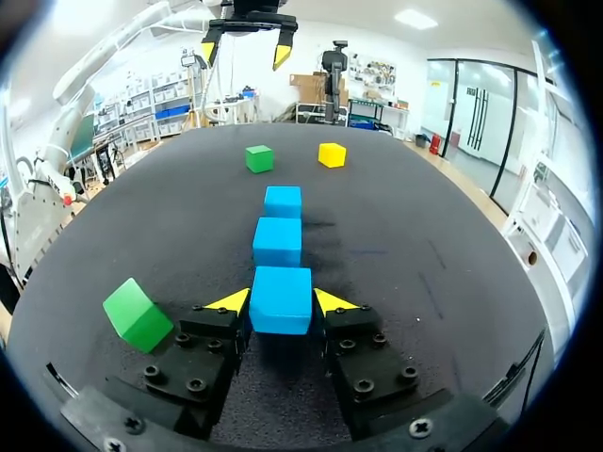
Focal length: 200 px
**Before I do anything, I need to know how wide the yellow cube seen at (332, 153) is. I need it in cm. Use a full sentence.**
Width-wise, the yellow cube seen at (332, 153) comes in at 4.1 cm.

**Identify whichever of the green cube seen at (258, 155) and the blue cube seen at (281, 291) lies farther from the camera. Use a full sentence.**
Of the pair the green cube seen at (258, 155) and the blue cube seen at (281, 291), the one farther out is the green cube.

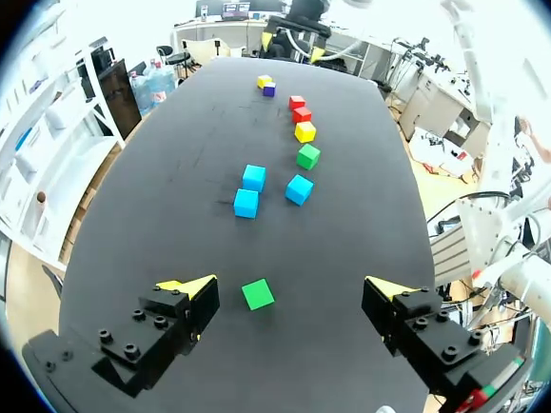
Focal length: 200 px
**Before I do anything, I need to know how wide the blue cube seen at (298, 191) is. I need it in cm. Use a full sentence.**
Width-wise, the blue cube seen at (298, 191) comes in at 3.5 cm.

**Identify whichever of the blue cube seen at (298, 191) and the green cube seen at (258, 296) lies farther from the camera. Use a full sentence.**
Of the pair the blue cube seen at (298, 191) and the green cube seen at (258, 296), the one farther out is the blue cube.

